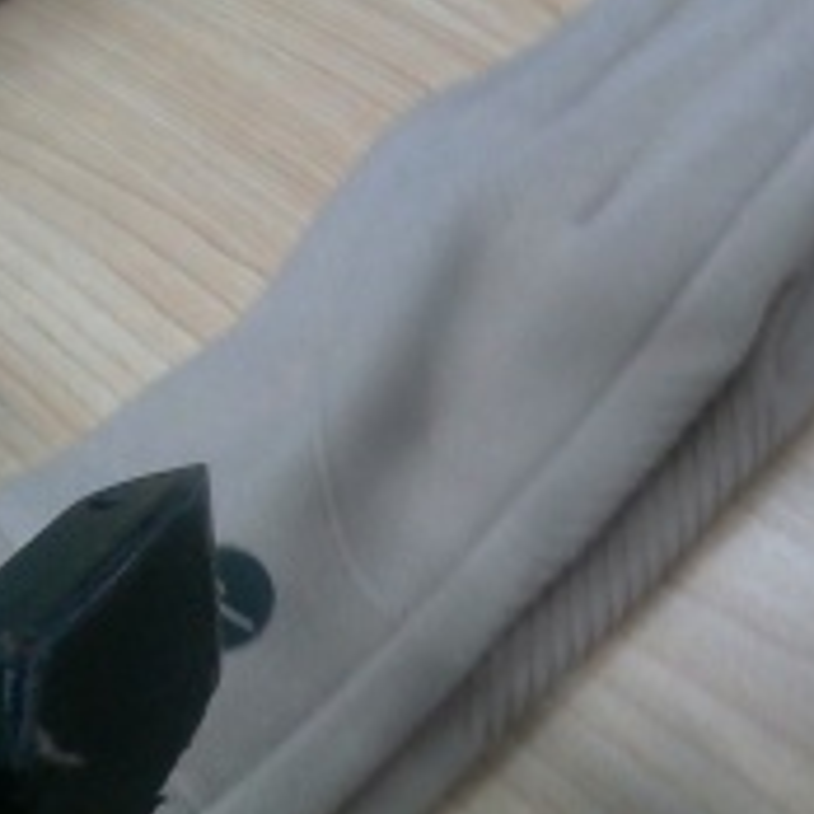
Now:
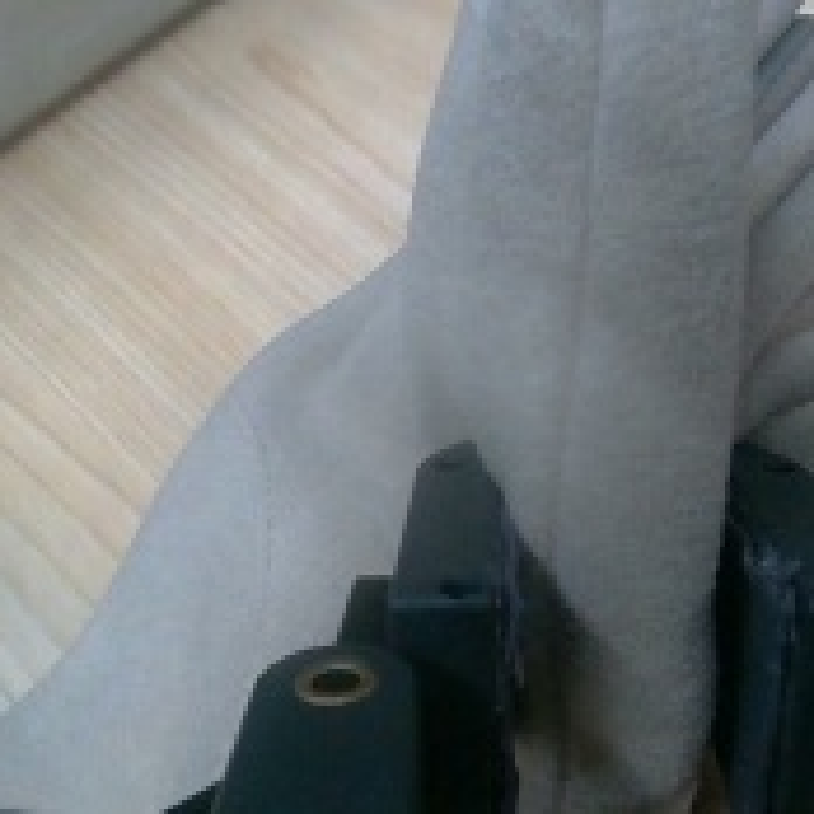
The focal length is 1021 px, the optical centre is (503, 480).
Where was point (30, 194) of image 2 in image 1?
[63, 14]
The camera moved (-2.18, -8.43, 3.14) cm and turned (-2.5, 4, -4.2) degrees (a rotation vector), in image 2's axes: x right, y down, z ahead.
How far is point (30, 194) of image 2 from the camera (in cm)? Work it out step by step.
In image 1: (63, 14)
Lens distortion: small
With the camera's turn undone = (63, 14) rotated by (2.5, -4, 4.2) degrees = (4, -93)
Disparity in y = -93 - 194 = -287 px
Pixels from centre = -93 - 480 = -573 px
Depth = (focal length * move down - pixels from centre * move ahead) / disparity = (1021 * (-8.43) - (-573) * 3.14) / (-287) = (-8607.03 - (-1799.22)) / (-287) = -6807.81 / (-287) = 23.7 cm
